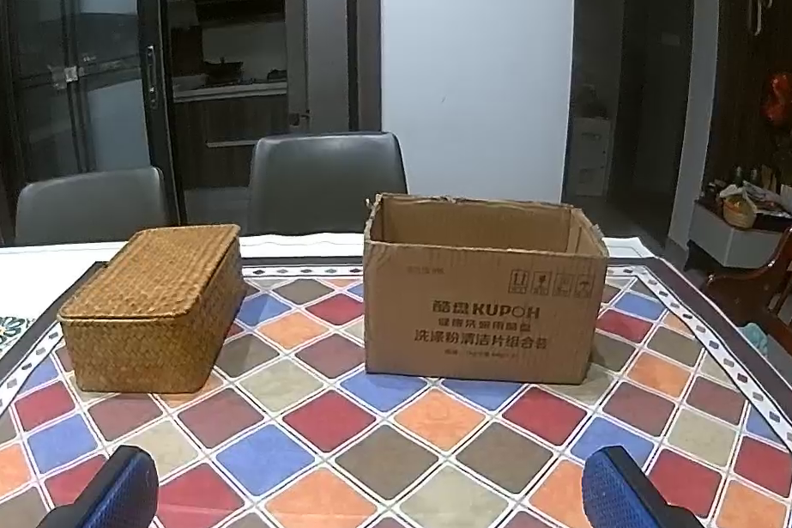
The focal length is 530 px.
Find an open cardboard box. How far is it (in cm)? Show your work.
Location: (481, 292)
Endpoints: (363, 282), (603, 296)
Size in pixels = √((603 − 363)² + (296 − 282)²) = 240 px
Real size ≈ 23.1 cm
Depth = focal length × real size ÷ size in pixels = 530 × 23.1 ÷ 240 = 51.0 cm
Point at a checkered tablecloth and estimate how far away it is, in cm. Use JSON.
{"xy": [377, 446], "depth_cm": 45.8}
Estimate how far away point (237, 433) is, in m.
0.472
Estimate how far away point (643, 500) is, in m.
0.085
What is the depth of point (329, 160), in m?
1.265
